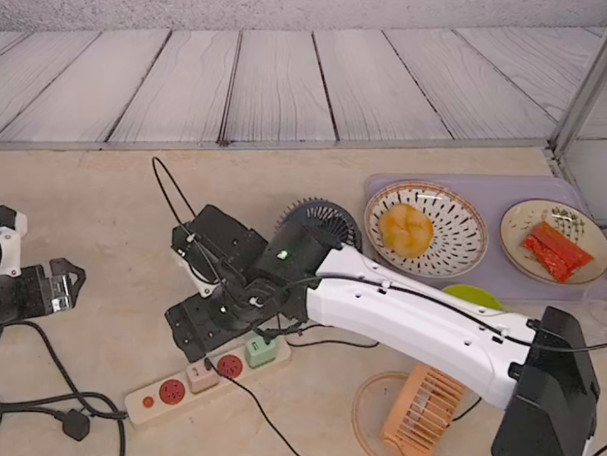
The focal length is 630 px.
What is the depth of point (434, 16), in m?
1.06
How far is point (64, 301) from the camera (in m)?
0.79
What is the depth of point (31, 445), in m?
0.87
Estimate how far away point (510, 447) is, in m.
0.49
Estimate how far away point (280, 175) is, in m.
1.20
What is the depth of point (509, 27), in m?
1.08
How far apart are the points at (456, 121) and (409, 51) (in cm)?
20.9
